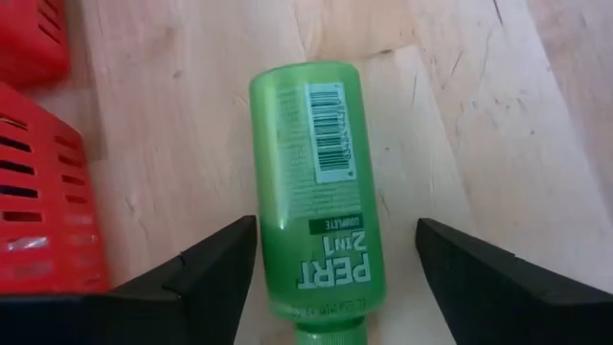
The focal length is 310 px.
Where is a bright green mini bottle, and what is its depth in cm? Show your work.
Position in the image: (314, 182)
Opposite edges: (259, 213), (375, 198)
Size in pixels = √((375 - 259)² + (213 - 198)²) = 117 px
Actual size ≈ 3.6 cm
Depth = focal length × actual size / size in pixels = 310 × 3.6 / 117 = 9.5 cm
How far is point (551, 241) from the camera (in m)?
0.110
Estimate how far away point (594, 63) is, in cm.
11.6
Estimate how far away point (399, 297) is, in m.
0.110
